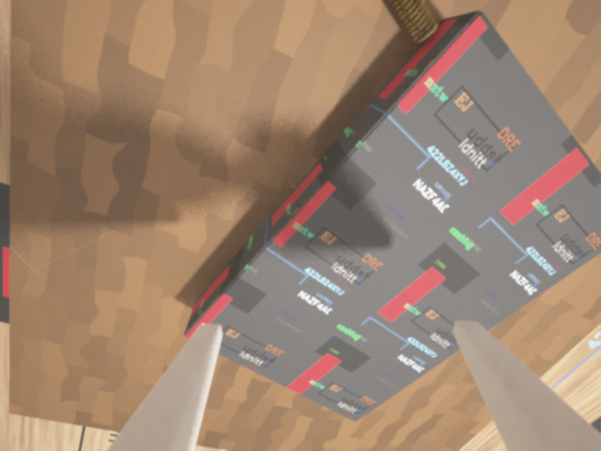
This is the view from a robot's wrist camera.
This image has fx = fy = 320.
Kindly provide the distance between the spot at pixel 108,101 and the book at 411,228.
Around 149 mm.

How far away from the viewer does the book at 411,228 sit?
Around 146 mm.

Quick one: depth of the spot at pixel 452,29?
Around 118 mm.

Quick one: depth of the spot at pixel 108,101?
Around 142 mm.

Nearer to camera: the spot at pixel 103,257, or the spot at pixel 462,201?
The spot at pixel 462,201.

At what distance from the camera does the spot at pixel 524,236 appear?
Around 151 mm.

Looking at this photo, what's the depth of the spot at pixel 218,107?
Around 145 mm.

